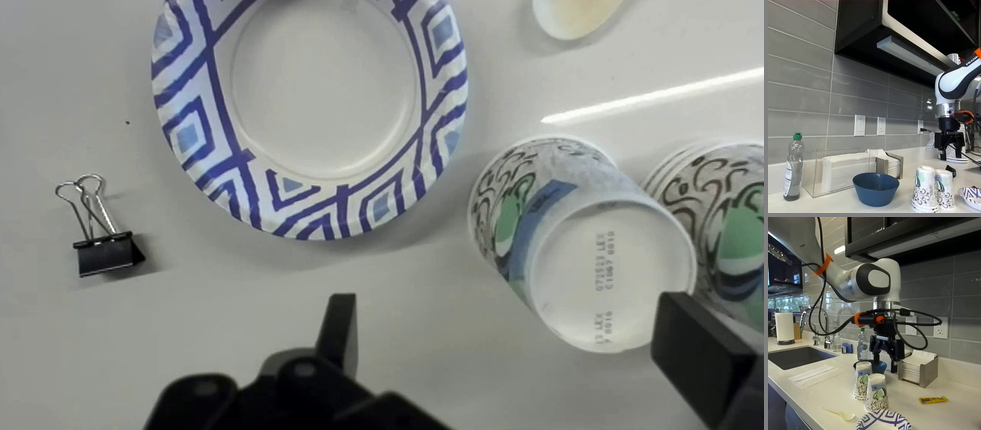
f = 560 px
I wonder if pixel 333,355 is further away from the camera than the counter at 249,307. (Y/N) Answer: N
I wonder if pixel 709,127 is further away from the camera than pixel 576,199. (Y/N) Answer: Y
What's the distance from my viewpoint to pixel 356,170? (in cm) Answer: 30.6 cm
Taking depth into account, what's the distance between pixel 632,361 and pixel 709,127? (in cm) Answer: 14.0 cm
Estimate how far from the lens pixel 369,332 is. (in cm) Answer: 33.2 cm
